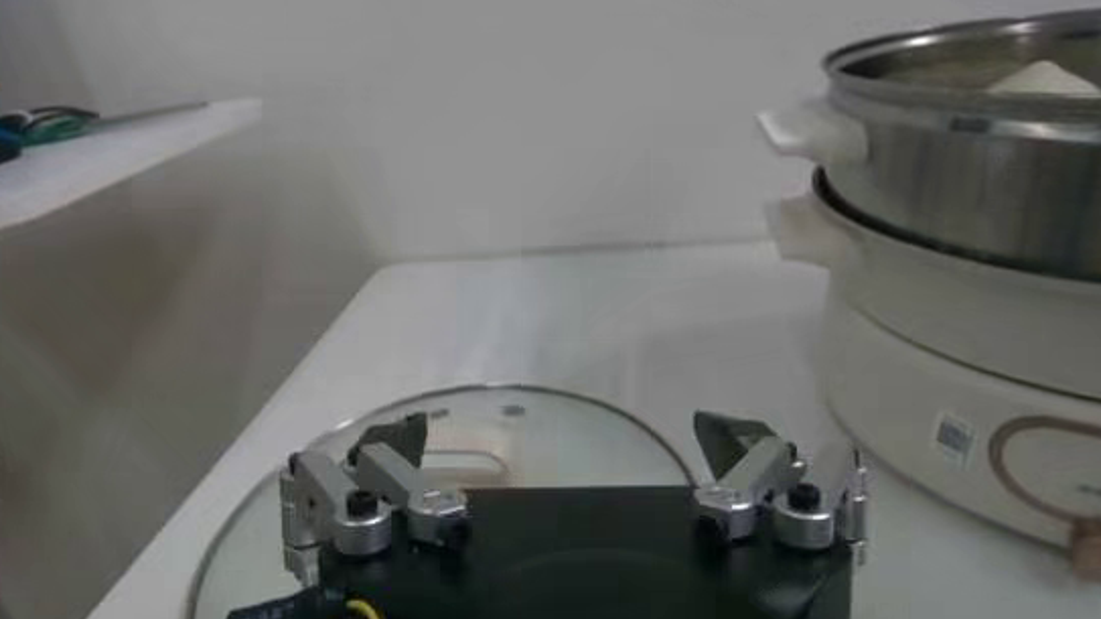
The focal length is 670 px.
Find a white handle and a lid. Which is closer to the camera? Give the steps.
White handle: at (808, 130), depth ≈ 34.9 cm
Lid: at (532, 455), depth ≈ 42.9 cm
Comparison: 34.9 < 42.9
Answer: white handle
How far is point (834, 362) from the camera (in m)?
0.413
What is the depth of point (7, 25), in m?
0.727
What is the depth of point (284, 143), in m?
0.740
